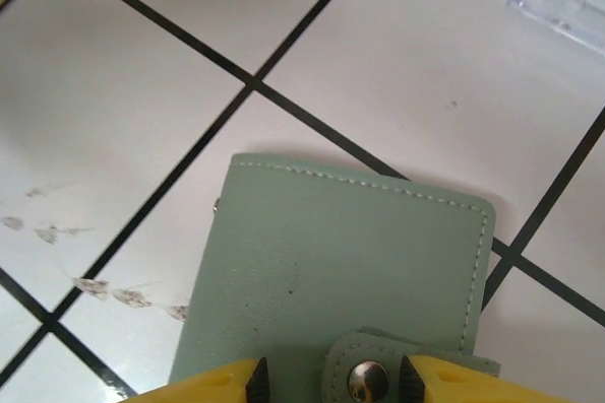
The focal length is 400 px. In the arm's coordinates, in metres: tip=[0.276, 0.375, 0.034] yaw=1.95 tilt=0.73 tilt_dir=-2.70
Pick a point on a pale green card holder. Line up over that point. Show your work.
Pale green card holder: at (336, 268)
Going straight down, the gripper lands at: (334, 379)
Error right in the image ≈ 0.001 m
Error up in the image ≈ 0.027 m
Image right, in the arm's axes = (cos(yaw), sin(yaw)) = (cos(1.95), sin(1.95)) = (-0.370, 0.929)
Image up, in the arm's axes = (-sin(yaw), cos(yaw)) = (-0.929, -0.370)
Move = error right × image right + error up × image up = 0.001 × (-0.370, 0.929) + 0.027 × (-0.929, -0.370) = (-0.025, -0.009) m
New position = tip + move = (0.276, 0.375) + (-0.025, -0.009) = (0.251, 0.366) m
Length of the move = √((-0.025)² + (-0.009)²) = 0.027 m
Lined up before the move (within 0.02 m)? 0.027 ≥ 0.02, so no
